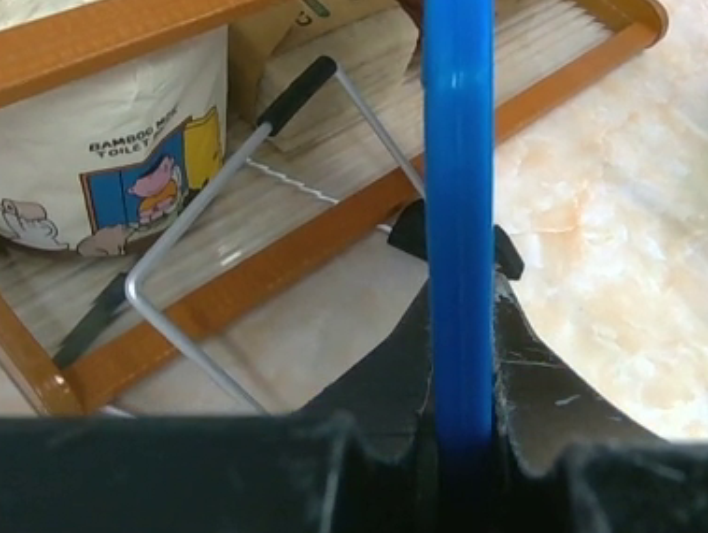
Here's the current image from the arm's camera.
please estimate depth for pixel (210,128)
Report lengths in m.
0.34m from the camera.

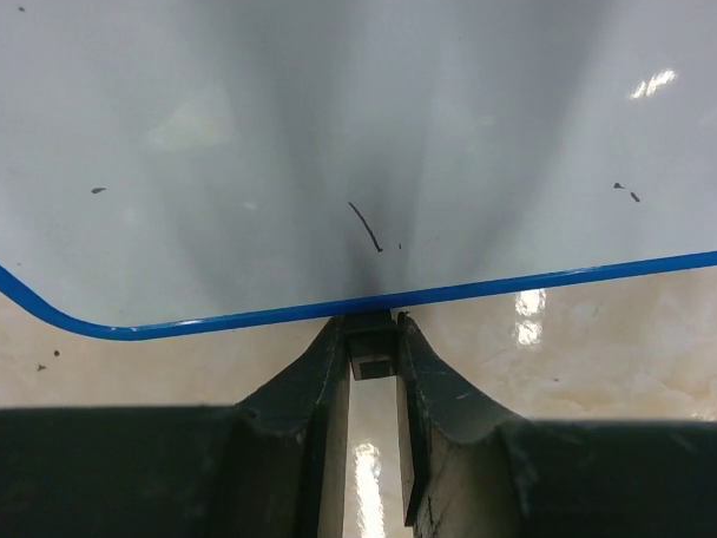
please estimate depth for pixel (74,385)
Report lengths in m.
0.16m from the camera.

